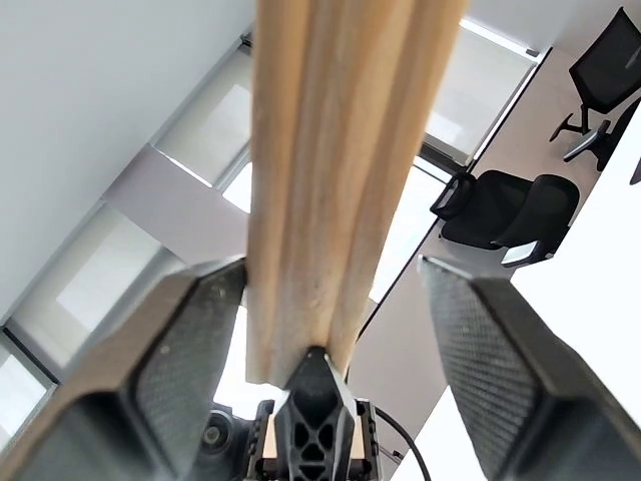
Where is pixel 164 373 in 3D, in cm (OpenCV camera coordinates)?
(-2.9, 2.1, 5.5)

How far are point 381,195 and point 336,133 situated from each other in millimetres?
19

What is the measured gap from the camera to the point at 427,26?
0.190 feet

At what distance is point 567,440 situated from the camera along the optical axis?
2.00 inches

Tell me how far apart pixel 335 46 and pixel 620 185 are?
891 millimetres

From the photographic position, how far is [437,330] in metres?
0.093

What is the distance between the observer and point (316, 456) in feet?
0.315

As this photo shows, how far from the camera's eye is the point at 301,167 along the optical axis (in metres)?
0.074

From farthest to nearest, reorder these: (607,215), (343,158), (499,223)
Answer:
(499,223) → (607,215) → (343,158)

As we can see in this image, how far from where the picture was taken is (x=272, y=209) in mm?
81

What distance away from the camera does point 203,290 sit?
0.228ft

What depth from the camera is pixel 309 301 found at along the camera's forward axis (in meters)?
0.092

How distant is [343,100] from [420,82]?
1.6 cm

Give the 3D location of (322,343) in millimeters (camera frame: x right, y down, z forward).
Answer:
(-1, 29, 100)

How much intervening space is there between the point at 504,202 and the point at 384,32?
1918mm

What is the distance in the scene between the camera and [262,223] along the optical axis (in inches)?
3.28

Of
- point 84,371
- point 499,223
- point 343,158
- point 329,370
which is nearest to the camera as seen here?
point 84,371

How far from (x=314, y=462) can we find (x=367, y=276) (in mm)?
62

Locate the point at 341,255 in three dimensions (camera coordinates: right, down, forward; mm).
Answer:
(4, 0, 84)

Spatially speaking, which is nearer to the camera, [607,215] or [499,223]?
[607,215]

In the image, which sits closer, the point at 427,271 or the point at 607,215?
the point at 427,271

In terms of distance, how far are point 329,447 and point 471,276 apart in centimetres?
6.8

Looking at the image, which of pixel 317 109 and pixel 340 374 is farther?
pixel 340 374
